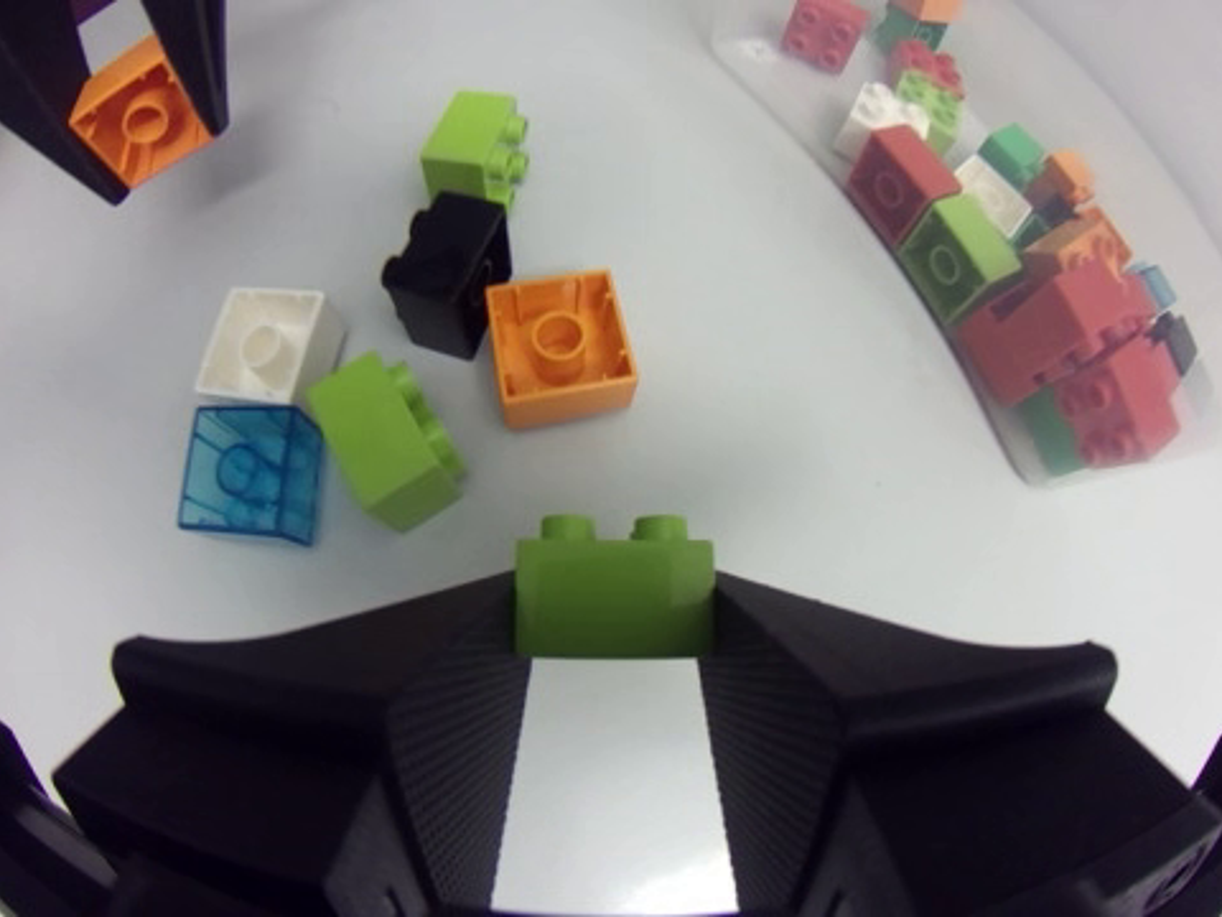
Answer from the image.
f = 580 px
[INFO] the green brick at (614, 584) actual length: 3.0 centimetres
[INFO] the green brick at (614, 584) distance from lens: 8.4 centimetres
